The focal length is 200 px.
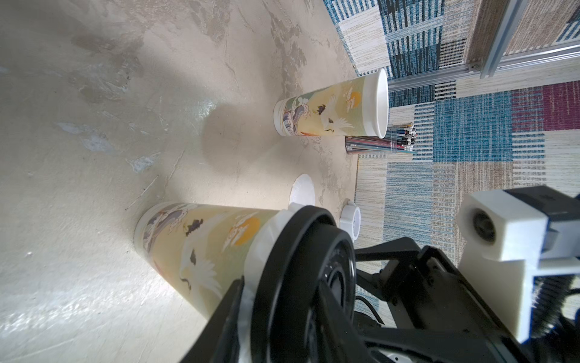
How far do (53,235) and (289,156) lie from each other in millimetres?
295

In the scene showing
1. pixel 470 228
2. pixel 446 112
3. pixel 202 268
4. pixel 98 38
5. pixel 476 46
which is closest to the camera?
pixel 202 268

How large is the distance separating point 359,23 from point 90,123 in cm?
68.4

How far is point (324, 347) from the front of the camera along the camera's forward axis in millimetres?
74

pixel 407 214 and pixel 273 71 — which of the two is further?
pixel 407 214

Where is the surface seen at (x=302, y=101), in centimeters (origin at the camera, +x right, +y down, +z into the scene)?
(3.5, -11.0, 31.6)

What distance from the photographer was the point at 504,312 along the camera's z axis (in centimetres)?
12.3

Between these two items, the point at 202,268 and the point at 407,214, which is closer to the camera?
the point at 202,268

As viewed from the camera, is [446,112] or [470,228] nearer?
[470,228]

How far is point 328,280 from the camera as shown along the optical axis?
88mm

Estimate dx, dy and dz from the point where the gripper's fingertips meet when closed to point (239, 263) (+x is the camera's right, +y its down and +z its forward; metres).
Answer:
(-0.018, -0.014, -0.003)

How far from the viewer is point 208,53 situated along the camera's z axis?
9.12 inches

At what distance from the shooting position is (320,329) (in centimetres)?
7.9

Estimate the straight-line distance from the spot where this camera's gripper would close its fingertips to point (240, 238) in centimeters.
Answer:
3.0

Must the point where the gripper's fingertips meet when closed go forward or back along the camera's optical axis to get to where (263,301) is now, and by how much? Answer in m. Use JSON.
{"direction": "back", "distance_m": 0.019}

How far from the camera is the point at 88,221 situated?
15.9cm

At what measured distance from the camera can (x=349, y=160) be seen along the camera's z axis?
61.9cm

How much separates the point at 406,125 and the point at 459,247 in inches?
15.94

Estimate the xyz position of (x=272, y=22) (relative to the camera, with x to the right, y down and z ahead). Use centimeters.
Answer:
(-1.2, -22.2, 31.2)

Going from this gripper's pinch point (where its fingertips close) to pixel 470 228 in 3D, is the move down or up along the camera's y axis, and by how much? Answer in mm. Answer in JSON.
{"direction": "up", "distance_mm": 19}

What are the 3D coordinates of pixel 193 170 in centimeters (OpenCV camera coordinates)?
(-9.6, -0.6, 22.4)

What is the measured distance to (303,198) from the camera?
0.421 metres

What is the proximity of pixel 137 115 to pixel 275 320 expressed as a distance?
0.629 ft

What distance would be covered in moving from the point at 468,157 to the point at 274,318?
0.854 meters

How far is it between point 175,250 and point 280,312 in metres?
0.086

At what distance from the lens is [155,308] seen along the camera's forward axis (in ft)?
0.659

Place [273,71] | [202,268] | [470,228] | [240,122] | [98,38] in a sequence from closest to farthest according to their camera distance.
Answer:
[202,268] < [470,228] < [98,38] < [240,122] < [273,71]
